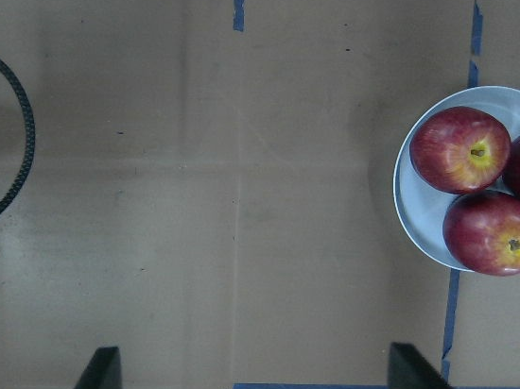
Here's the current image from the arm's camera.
**Camera view: the plate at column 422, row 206 left or right of the gripper?
Options: right | left**
right

**What's the along-axis gap between the gripper tips and the plate?
Options: 43.7 in | 27.9 in | 11.3 in | 17.8 in**
11.3 in

**Up-down offset from the TCP line to the plate, per the wrist camera?
Options: up: 0.8 in | down: 0.8 in**
up: 0.8 in

